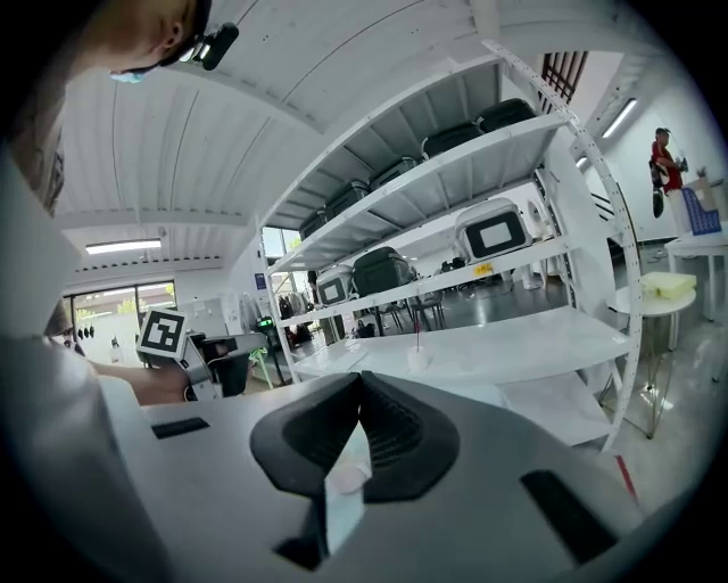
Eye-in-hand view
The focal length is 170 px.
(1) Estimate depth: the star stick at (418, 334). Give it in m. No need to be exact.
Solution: 1.22
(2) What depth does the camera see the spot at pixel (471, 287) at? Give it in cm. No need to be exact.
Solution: 459
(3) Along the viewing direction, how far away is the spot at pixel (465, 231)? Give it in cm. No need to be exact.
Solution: 67
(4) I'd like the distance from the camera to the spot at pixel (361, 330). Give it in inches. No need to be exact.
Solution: 114
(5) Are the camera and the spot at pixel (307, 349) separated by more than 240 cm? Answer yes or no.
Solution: yes
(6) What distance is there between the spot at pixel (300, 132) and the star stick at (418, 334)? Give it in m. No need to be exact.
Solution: 2.19
